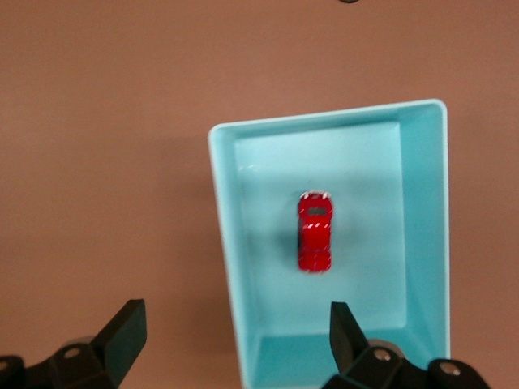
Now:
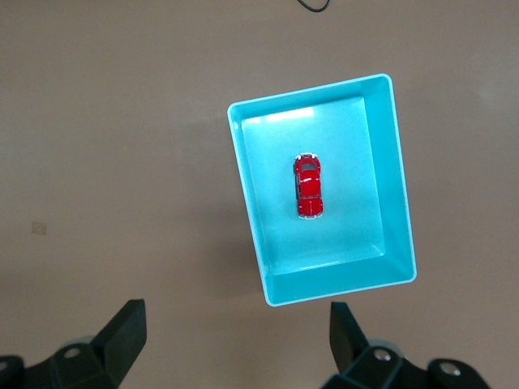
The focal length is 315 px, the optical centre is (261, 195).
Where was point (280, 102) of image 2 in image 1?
[285, 124]
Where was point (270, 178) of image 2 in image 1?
[266, 217]
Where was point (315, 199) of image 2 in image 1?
[321, 253]
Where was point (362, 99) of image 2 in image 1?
[397, 125]
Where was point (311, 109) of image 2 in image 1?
[328, 134]
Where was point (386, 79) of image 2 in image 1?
[439, 107]
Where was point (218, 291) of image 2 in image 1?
[190, 348]
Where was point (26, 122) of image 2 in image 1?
out of view
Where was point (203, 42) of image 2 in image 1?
[193, 34]
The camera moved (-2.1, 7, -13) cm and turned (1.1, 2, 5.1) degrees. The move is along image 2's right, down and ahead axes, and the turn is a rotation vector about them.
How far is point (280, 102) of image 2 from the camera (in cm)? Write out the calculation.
In image 1: (285, 124)
Lens distortion: small
Corrected for the turn = (285, 124) rotated by (-1.1, -2, -5.1) degrees = (268, 129)
Disparity in y = 129 - 102 = 27 px
Pixels from centre = 129 - 195 = -66 px
Depth = (focal length * move down - pixels from centre * move ahead) / disparity = (315 * 7 - (-66) * (-13)) / 27 = (2205 - 858) / 27 = 1347 / 27 = 49.9 cm
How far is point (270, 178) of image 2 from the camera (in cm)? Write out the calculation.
In image 1: (266, 217)
Lens distortion: small
Corrected for the turn = (266, 217) rotated by (-1.1, -2, -5.1) degrees = (257, 223)
Disparity in y = 223 - 178 = 45 px
Pixels from centre = 223 - 195 = 28 px
Depth = (focal length * move down - pixels from centre * move ahead) / disparity = (315 * 7 - 28 * (-13)) / 45 = (2205 - (-364)) / 45 = 2569 / 45 = 57.1 cm
